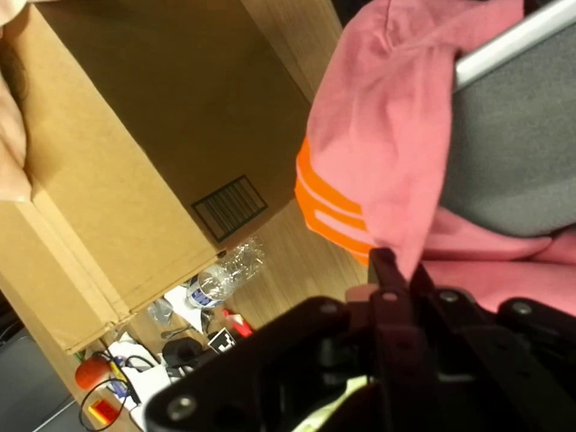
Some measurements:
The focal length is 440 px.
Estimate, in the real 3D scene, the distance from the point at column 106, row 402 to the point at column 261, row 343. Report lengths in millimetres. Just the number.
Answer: 1330
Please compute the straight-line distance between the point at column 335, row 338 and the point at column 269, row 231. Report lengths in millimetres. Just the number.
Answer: 557
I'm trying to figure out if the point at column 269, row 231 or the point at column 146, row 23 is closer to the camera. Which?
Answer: point at column 146, row 23
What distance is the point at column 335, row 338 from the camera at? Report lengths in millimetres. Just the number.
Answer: 115
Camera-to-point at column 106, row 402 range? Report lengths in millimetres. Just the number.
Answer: 1241
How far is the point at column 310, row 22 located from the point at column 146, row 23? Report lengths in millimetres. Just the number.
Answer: 189
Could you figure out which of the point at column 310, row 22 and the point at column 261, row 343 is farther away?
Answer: point at column 310, row 22
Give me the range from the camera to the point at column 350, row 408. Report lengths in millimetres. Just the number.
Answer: 86
